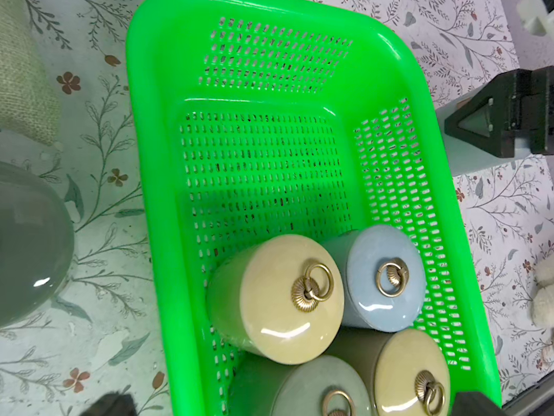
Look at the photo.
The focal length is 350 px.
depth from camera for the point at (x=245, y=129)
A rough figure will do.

roughly 34 centimetres

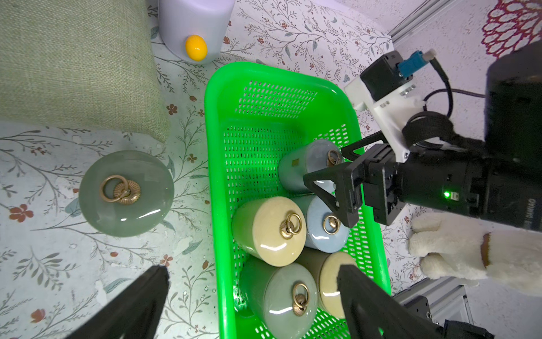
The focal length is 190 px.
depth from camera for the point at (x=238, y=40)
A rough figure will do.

roughly 37 centimetres

